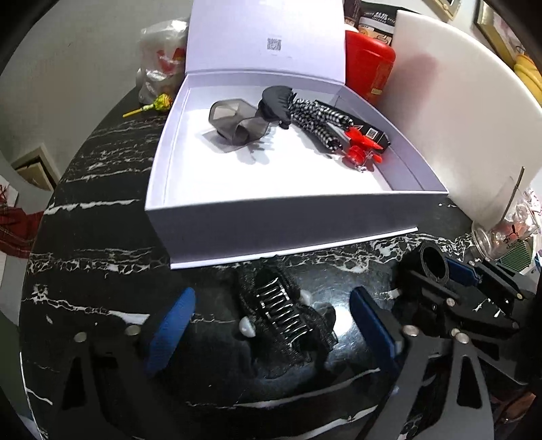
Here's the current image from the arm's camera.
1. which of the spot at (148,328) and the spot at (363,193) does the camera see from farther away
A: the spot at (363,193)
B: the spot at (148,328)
A: the spot at (363,193)
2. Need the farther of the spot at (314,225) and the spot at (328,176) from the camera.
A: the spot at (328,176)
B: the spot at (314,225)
A: the spot at (328,176)
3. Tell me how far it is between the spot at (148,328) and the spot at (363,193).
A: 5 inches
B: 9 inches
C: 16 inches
A: 5 inches
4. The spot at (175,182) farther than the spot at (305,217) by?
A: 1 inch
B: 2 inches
B: 2 inches
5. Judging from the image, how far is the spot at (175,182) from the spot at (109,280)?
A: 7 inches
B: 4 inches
B: 4 inches
